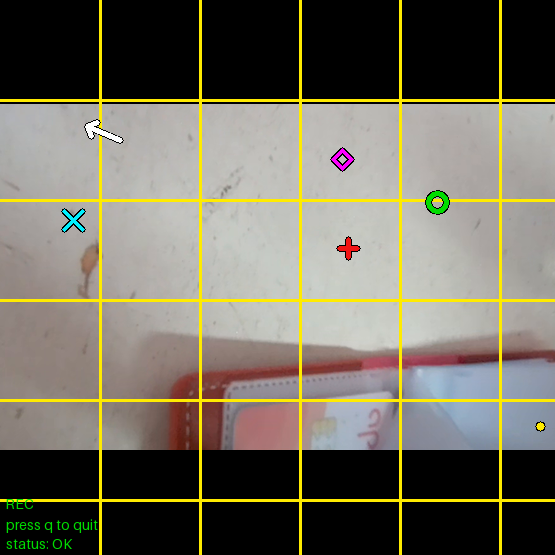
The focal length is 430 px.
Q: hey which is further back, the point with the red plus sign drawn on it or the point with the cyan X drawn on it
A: the point with the red plus sign drawn on it
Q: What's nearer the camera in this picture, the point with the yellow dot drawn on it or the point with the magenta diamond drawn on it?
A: the point with the magenta diamond drawn on it
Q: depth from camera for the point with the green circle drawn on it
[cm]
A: 14.1 centimetres
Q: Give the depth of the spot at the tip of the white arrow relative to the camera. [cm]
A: 8.3 centimetres
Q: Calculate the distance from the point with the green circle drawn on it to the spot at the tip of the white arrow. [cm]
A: 10.4 centimetres
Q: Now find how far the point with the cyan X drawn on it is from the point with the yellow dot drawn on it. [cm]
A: 16.1 centimetres
